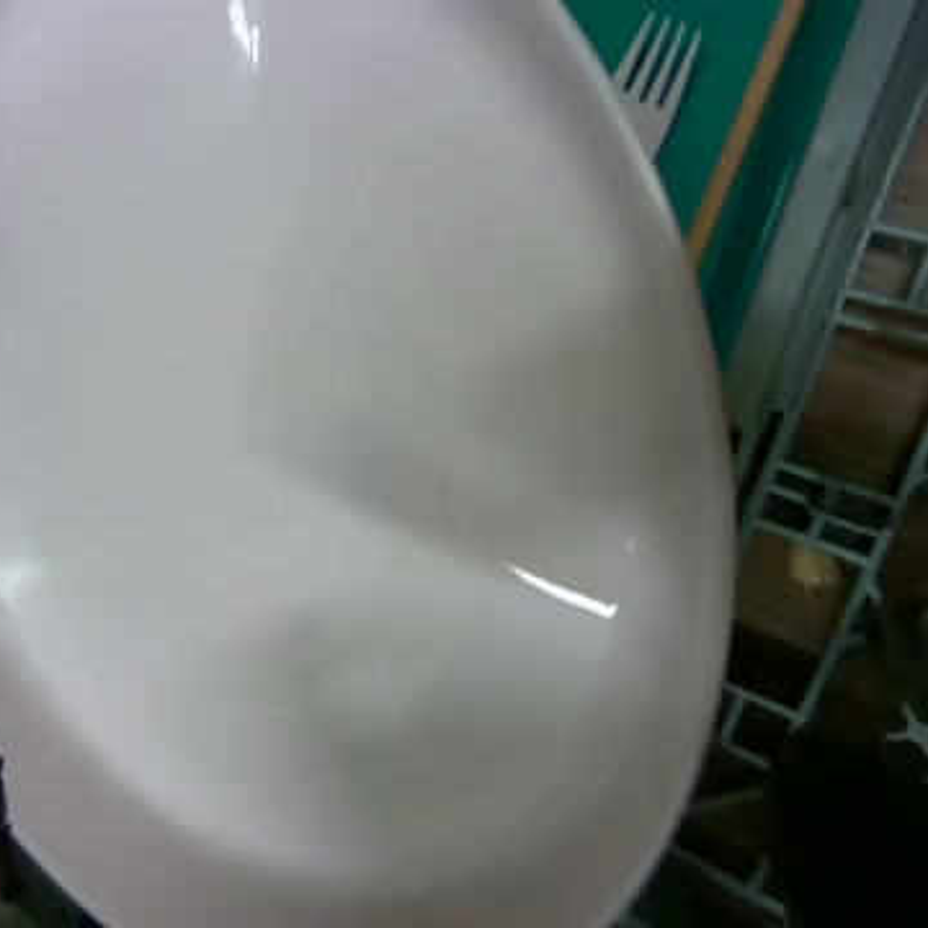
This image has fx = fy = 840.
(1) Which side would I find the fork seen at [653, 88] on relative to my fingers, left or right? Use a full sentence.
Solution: Relative to my fingers, the fork seen at [653, 88] is on my right.
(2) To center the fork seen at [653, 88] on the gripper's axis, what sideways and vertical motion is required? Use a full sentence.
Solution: To line the gripper up with the fork seen at [653, 88] in its own frame, it should move 3.3 inches to the right and 2.7 inches up.
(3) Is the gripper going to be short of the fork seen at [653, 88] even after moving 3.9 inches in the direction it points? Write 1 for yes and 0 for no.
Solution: 1
